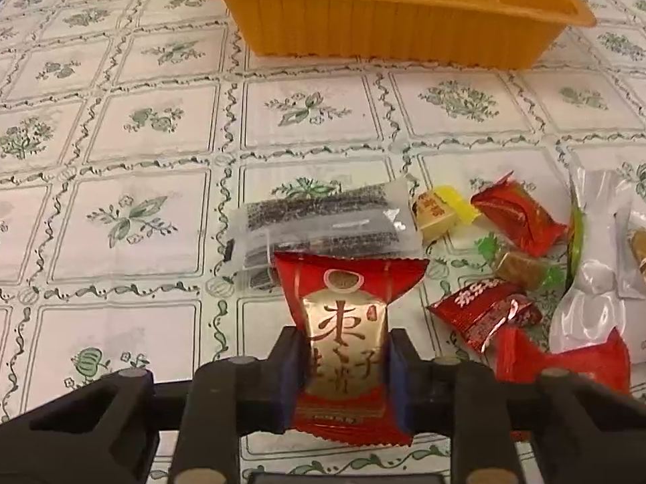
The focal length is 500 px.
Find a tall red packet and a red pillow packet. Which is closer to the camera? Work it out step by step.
Tall red packet: pixel (335, 297), depth ≈ 14.0 cm
Red pillow packet: pixel (503, 203), depth ≈ 23.7 cm
Compare the depths: 14.0 < 23.7
Answer: tall red packet
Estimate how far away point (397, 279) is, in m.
0.146
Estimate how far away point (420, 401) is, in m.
0.095
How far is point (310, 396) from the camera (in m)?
0.137
